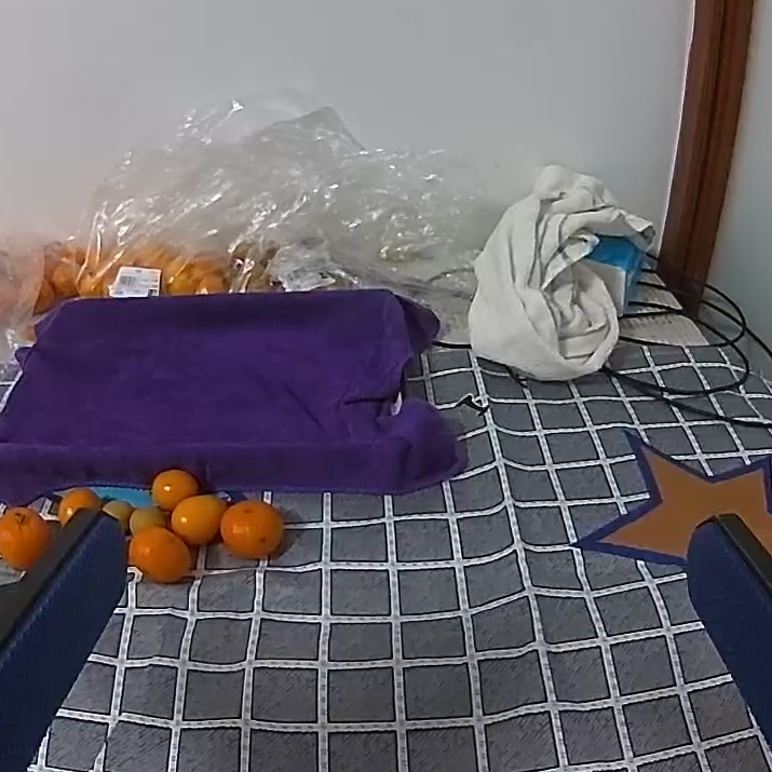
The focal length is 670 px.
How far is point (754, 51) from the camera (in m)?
0.62
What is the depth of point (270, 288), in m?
0.65
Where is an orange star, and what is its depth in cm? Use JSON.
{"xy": [685, 499], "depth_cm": 45.0}
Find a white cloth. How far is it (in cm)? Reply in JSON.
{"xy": [541, 314], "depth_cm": 54.6}
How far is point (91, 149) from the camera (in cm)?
67.9
